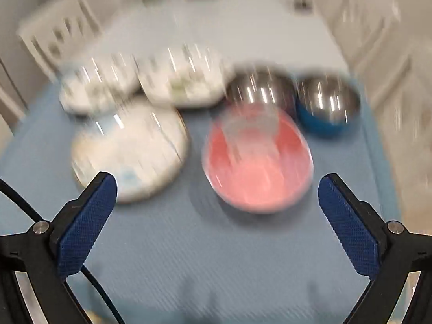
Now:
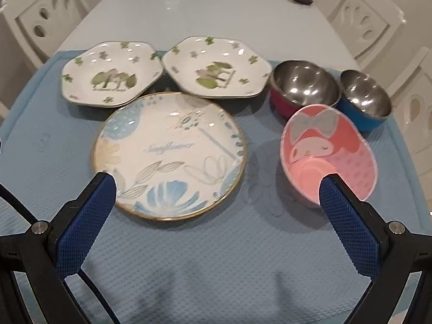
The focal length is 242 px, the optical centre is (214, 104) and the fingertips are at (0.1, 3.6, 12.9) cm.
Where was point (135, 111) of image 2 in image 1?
[107, 119]
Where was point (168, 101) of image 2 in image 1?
[136, 108]
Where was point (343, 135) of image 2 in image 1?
[285, 139]
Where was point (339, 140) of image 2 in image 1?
[281, 144]
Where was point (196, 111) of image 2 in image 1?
[156, 117]
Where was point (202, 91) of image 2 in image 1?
[169, 99]
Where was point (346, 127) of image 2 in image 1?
[288, 131]
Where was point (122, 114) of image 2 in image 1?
[95, 122]
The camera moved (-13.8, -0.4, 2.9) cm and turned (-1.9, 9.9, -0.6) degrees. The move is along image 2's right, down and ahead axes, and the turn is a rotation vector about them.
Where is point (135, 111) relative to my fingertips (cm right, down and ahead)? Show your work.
In image 1: (107, 119)
Lens distortion: small
Without the rotation = (107, 119) rotated by (1.9, -9.9, 0.6) degrees = (52, 111)
Shift in x = 52 - 135 = -83 px
Pixels from centre = 52 - 214 = -162 px
Depth = (focal length · move right - pixels from centre · move ahead) / shift = (242 · (-13.8) - (-162) · 2.9) / (-83) = (-3339.6 - (-469.8)) / (-83) = -2869.8 / (-83) = 34.6 cm
Right of the camera ≈ -11.8 cm
Down from the camera ≈ 1.0 cm
From the fingertips = (right, down, depth) - fingertips = (-11.8, 1.0, 34.6) - (0.1, 3.6, 12.9) = (-11.9, -2.6, 21.7) cm
Between the fingers? no
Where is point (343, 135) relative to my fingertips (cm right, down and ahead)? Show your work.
In image 1: (285, 139)
Lens distortion: too large to triangulate
Depth by eye ≈ 29.5 cm
Right of the camera ≈ 17.6 cm
Down from the camera ≈ 4.2 cm
From the fingertips = (right, down, depth) - fingertips = (17.6, 4.2, 29.5) - (0.1, 3.6, 12.9) = (17.5, 0.6, 16.6) cm
Between the fingers? no
